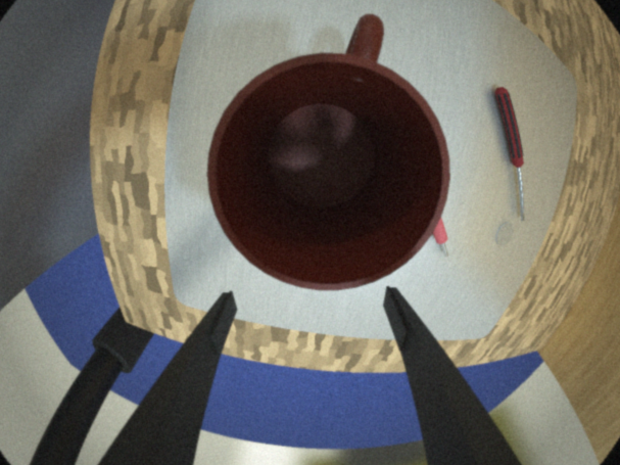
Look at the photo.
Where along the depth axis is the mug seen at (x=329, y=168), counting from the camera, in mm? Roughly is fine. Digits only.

152

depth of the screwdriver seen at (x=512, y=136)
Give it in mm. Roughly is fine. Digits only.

128

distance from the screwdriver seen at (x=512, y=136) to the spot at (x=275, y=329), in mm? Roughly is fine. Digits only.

284

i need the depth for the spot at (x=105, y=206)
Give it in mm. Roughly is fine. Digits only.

167

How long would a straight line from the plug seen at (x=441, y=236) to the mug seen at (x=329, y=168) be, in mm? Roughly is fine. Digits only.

103

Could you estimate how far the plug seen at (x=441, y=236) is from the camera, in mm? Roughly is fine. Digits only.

164

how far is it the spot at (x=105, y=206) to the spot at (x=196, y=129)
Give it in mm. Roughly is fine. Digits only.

133

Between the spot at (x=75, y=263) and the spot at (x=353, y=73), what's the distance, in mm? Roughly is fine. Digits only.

2470

